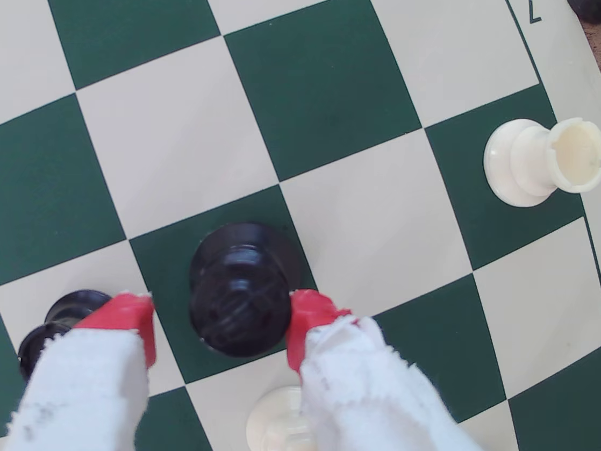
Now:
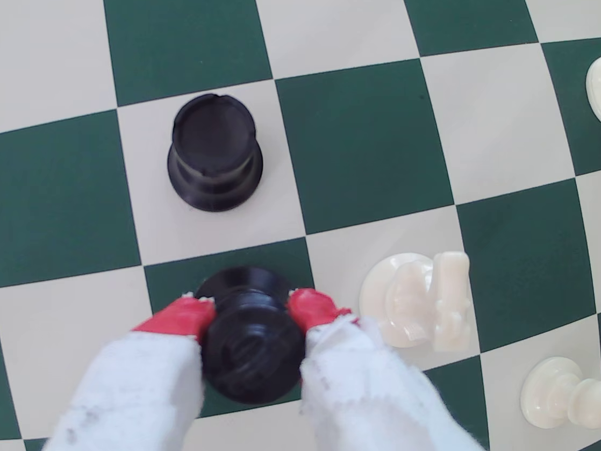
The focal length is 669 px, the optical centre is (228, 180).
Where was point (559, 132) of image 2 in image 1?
[451, 226]
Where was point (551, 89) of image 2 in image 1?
[439, 180]
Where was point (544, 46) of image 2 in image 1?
[429, 130]
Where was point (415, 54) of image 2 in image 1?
[274, 179]
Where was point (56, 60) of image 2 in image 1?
out of view
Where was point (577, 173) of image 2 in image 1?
[474, 267]
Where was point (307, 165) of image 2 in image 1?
[175, 319]
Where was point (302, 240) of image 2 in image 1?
[183, 388]
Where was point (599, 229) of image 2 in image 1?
[505, 318]
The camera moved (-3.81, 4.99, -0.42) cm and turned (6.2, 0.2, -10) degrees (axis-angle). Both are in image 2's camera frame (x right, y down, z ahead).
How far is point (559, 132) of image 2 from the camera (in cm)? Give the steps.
Match in image 1: (451, 226)
Lens distortion: too large to triangulate
Depth ≈ 15.6 cm
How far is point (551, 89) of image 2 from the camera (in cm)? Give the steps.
Match in image 1: (439, 180)
Lens distortion: too large to triangulate
Depth ≈ 15.8 cm
